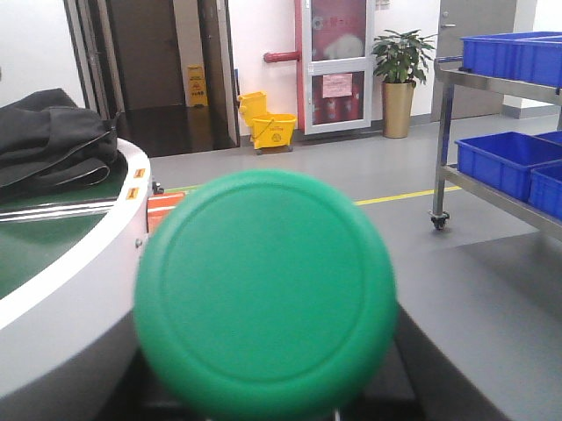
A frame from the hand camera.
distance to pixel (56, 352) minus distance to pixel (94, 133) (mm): -530
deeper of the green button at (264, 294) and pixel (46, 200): pixel (46, 200)
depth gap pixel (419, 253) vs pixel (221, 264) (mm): 2190
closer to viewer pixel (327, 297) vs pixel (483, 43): pixel (327, 297)
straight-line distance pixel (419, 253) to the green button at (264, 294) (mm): 2346
